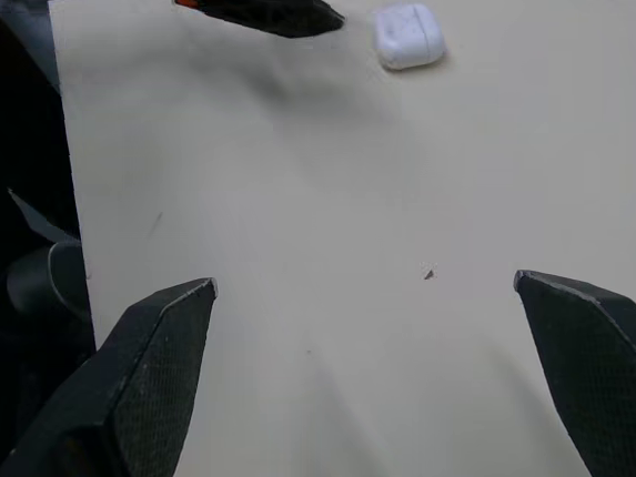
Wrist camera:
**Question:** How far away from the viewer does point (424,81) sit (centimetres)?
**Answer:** 27.5 centimetres

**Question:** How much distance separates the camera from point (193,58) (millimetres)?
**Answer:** 317 millimetres

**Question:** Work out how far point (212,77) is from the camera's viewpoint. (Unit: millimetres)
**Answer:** 304 millimetres

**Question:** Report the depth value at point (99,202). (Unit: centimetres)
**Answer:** 25.8 centimetres

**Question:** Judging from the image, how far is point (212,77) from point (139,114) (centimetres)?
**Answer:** 5.6 centimetres

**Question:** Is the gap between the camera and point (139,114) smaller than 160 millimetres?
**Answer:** no

